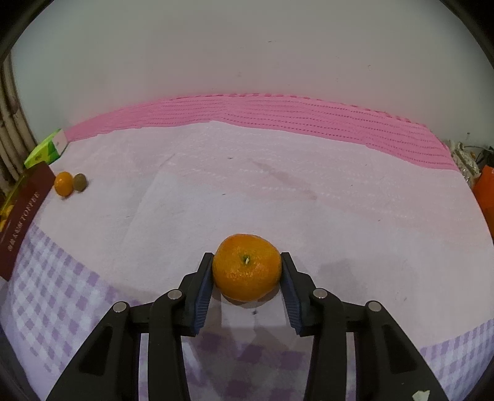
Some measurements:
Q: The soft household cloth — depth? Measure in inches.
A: 5.4in
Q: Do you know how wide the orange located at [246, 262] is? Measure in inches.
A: 1.5in
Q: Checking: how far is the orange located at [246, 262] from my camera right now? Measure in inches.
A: 3.8in
